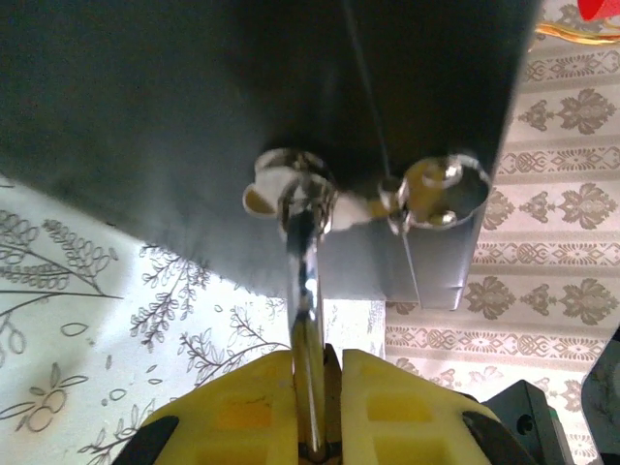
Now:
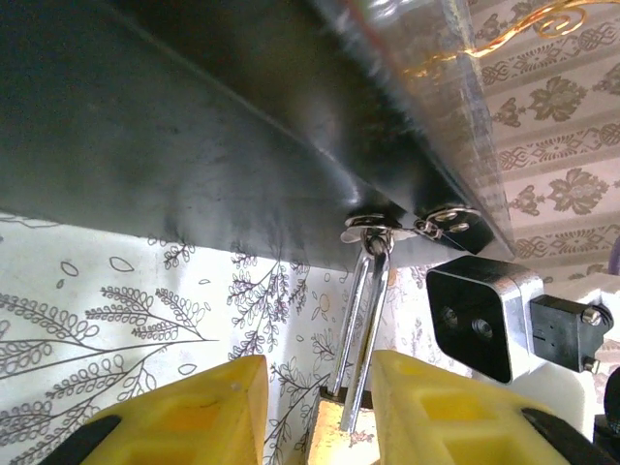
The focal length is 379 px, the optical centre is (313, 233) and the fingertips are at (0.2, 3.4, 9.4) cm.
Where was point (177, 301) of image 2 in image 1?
[73, 241]
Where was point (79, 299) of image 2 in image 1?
out of view
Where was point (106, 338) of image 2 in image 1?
out of view
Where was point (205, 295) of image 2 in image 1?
[112, 241]
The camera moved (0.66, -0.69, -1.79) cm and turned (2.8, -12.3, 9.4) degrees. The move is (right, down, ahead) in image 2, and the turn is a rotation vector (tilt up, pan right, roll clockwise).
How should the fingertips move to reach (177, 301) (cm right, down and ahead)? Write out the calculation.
In image 1: (73, 241)
Lens distortion: small
Corrected for the turn = (73, 241) rotated by (-2.8, 12.3, -9.4) degrees = (179, 287)
Disparity in y = 287 − 301 = -14 px
Pixels from centre = 287 − 233 = 54 px
Depth = (focal length × move down − pixels from centre × move ahead) ÷ disparity = (379 × (-0.69) − 54 × (-1.79)) ÷ (-14) = (-261.51 − (-96.66)) ÷ (-14) = -164.85 ÷ (-14) = 11.8 cm
Right of the camera = (x − centre x) × depth ÷ focal length = (177 − 313) × 11.8 ÷ 379 = -4.2 cm
Down from the camera = (y − centre y) × depth ÷ focal length = (301 − 233) × 11.8 ÷ 379 = 2.1 cm
Offset = (right, down, depth) − fingertips = (-4.2, 2.1, 11.8) − (0.2, 3.4, 9.4) = (-4.4, -1.3, 2.4) cm
Would the fingertips close on that exact spot? no
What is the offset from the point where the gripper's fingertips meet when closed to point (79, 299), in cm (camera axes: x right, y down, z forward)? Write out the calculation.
In image 1: out of view, so can't triangulate
Depth ≈ 9.0 cm
Right of the camera = (x − centre x) × depth ÷ focal length = (79 − 313) × 9.0 ÷ 379 = -5.6 cm
Down from the camera = (y − centre y) × depth ÷ focal length = (299 − 233) × 9.0 ÷ 379 = 1.6 cm
Offset = (right, down, depth) − fingertips = (-5.6, 1.6, 9.0) − (0.2, 3.4, 9.4) = (-5.8, -1.8, -0.4) cm
Would the fingertips close on that exact spot? no
